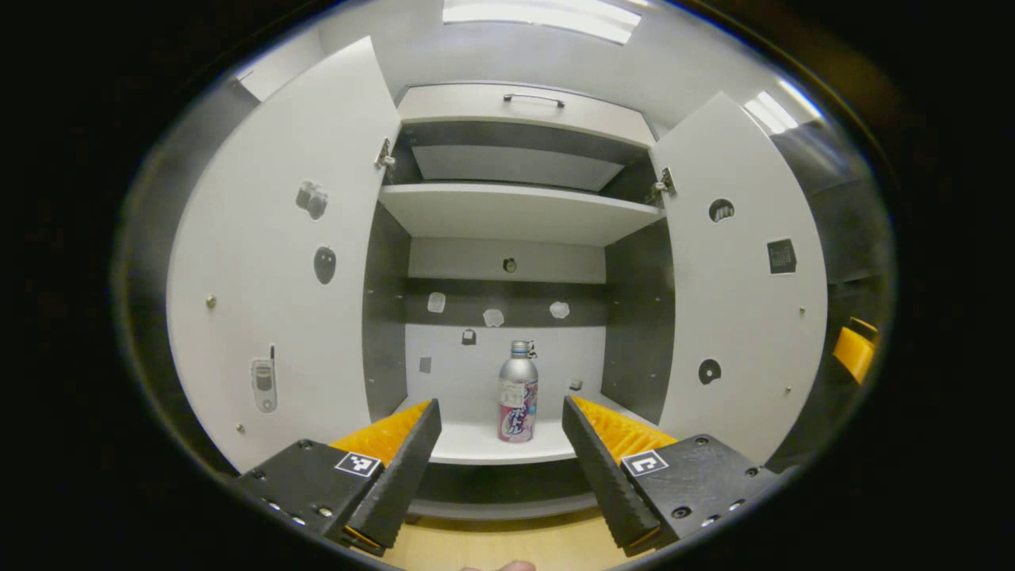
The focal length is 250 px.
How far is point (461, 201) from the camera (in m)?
0.38
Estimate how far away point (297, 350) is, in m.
0.16
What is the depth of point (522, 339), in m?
0.57
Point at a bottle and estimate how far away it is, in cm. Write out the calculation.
Position in the image: (519, 377)
Endpoints: (498, 391), (537, 391)
Span in the image = 537 - 498 = 39 px
Actual span ~ 5.5 cm
Depth = focal length * actual span / span in the image = 250 * 5.5 / 39 = 35.3 cm
